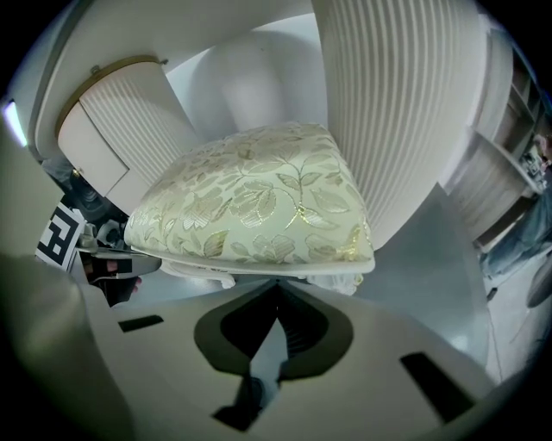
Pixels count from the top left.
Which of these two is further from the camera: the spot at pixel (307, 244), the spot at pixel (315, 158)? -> the spot at pixel (315, 158)
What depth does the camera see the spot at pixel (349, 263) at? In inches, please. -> 3.1 in
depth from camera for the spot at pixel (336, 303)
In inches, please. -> 2.6 in
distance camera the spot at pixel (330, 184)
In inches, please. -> 3.5 in
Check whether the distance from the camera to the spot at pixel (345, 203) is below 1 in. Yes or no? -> no
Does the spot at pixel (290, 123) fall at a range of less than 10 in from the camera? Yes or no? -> yes
